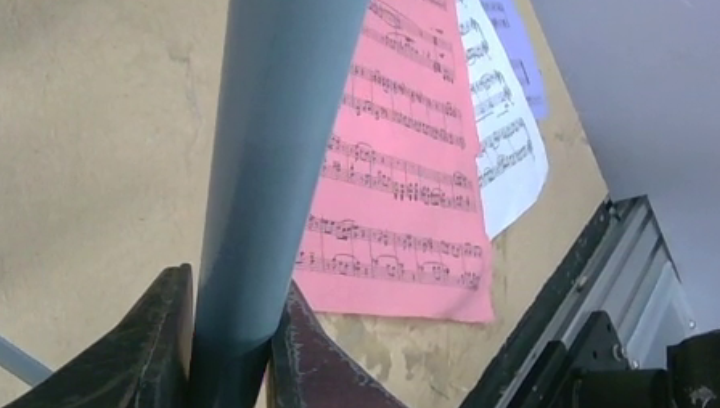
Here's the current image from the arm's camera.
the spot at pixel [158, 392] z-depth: 0.083 metres.
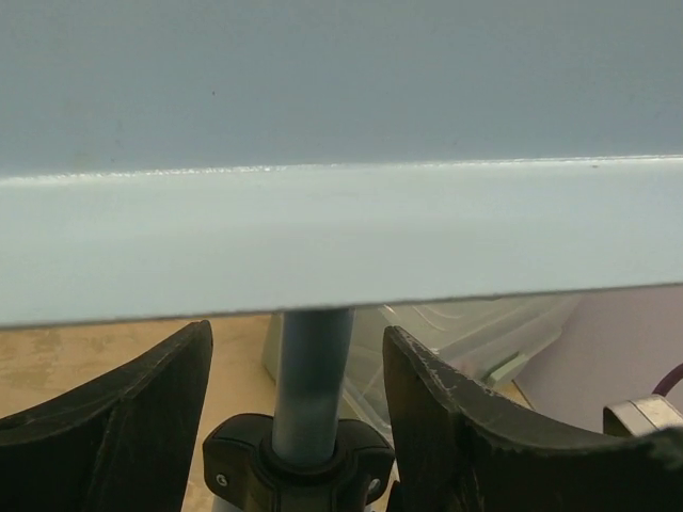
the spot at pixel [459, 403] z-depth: 0.085 metres.
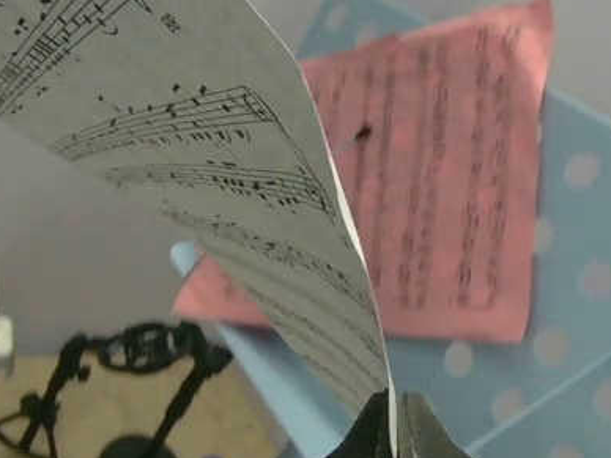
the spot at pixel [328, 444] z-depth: 0.439 metres.
